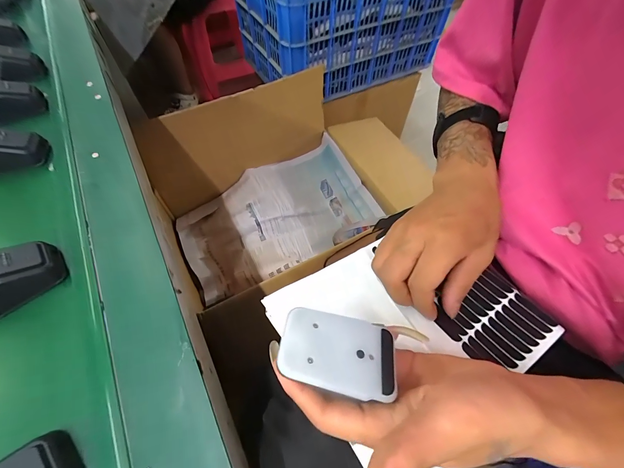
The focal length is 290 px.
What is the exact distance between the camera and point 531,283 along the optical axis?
11.23 inches

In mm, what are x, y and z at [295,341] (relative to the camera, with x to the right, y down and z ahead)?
(-9, 62, 167)

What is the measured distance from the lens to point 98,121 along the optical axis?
14.23 inches

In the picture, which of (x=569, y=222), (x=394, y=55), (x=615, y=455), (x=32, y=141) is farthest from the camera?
(x=394, y=55)

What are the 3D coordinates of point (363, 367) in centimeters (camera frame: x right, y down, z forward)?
(2.9, 7.7, 16.6)

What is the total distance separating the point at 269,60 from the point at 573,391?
953mm

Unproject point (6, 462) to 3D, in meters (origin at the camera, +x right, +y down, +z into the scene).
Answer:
(-0.169, 0.126, 0.159)

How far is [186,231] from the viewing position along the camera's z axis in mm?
771

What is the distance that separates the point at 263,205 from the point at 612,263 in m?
0.648

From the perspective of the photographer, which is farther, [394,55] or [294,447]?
[394,55]

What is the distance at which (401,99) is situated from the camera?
1015mm

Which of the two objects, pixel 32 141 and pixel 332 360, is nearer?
pixel 332 360

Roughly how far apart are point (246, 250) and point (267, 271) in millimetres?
77

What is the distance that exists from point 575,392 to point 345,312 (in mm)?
159

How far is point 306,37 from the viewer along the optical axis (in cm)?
71.8

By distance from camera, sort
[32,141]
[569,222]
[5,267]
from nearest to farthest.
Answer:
[5,267]
[569,222]
[32,141]

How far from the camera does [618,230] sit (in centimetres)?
22.4

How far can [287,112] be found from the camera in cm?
77.1

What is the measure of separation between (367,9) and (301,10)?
0.196 m

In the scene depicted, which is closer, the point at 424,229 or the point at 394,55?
the point at 424,229

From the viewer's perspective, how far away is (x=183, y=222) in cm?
78.7

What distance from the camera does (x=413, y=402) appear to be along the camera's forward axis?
15.9 cm

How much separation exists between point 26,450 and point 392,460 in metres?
0.204
